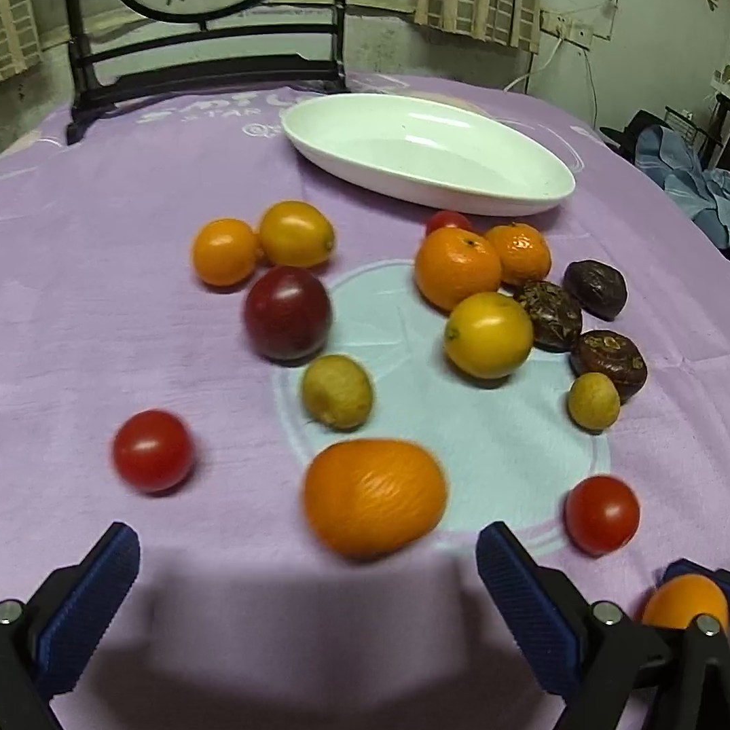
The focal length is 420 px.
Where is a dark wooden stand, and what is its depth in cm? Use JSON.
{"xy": [207, 77], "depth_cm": 40.5}
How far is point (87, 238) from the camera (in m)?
0.235
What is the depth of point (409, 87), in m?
0.448
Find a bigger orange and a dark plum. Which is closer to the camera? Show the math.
Bigger orange: at (375, 498), depth: about 10.8 cm
Dark plum: at (288, 313), depth: about 16.0 cm
Comparison: 10.8 < 16.0
Closer: bigger orange
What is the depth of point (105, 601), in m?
0.084
